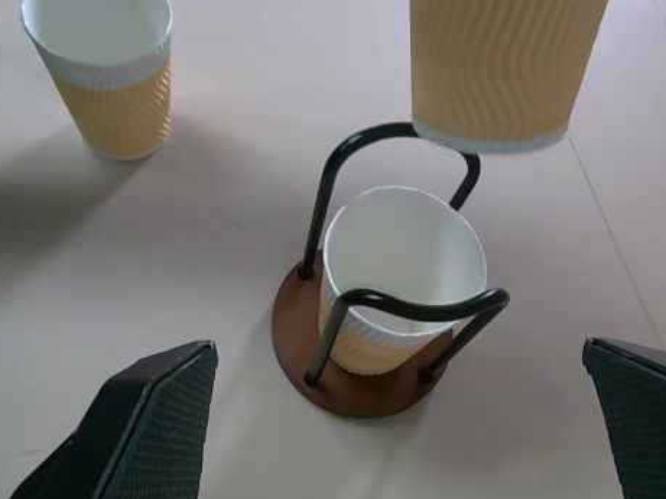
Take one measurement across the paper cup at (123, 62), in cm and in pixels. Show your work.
Actual size ~ 6.0 cm
Opposite edges: (45, 62), (169, 62)
Size in pixels = 169 - 45 = 124 px
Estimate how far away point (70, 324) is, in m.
0.306
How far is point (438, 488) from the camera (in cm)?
30.7
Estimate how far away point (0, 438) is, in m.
0.277
